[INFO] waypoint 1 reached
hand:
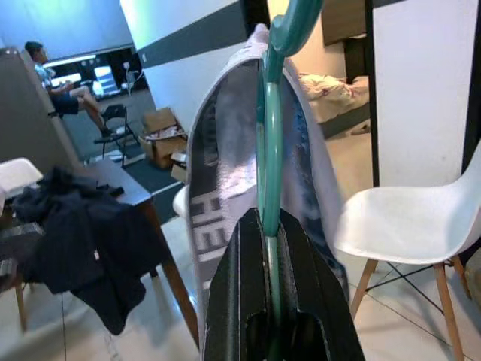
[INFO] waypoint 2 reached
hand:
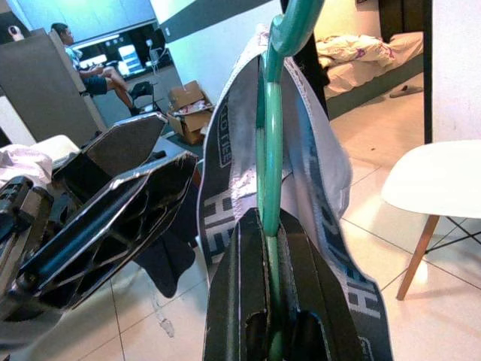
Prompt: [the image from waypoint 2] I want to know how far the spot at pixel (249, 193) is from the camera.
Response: As far as I can tell, the spot at pixel (249, 193) is 5.7 inches from the camera.

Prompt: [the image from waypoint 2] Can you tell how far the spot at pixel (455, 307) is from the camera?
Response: The spot at pixel (455, 307) lies at roughly 35.1 inches from the camera.

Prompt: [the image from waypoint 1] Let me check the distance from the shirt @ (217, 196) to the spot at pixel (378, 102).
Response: Taking depth into account, the shirt @ (217, 196) and the spot at pixel (378, 102) are 44.8 inches apart.

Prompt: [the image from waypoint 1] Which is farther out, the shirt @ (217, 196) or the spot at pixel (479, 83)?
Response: Ranking the shirt @ (217, 196) and the spot at pixel (479, 83) by depth, the farther comes out as the spot at pixel (479, 83).

